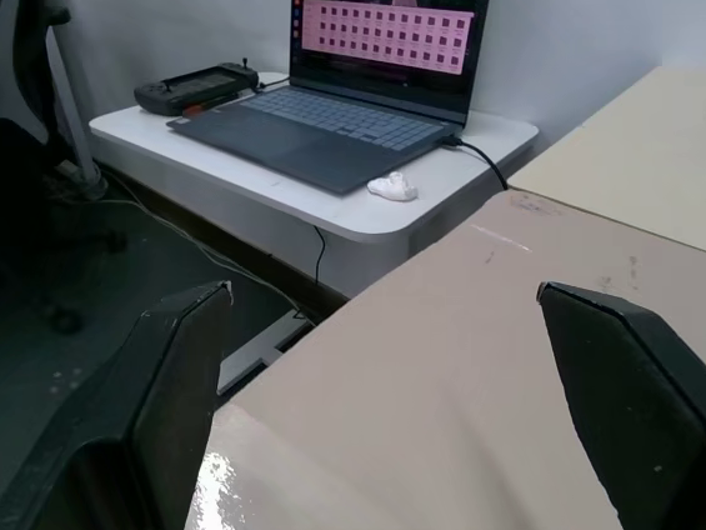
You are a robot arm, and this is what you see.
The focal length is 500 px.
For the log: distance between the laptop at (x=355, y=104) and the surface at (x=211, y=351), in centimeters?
67.4
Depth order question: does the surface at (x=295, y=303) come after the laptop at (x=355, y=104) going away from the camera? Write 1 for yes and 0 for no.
1
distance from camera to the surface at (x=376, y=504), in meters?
0.161
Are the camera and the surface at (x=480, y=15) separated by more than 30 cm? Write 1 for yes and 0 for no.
1
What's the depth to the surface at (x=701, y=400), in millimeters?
63
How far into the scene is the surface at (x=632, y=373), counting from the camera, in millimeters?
73
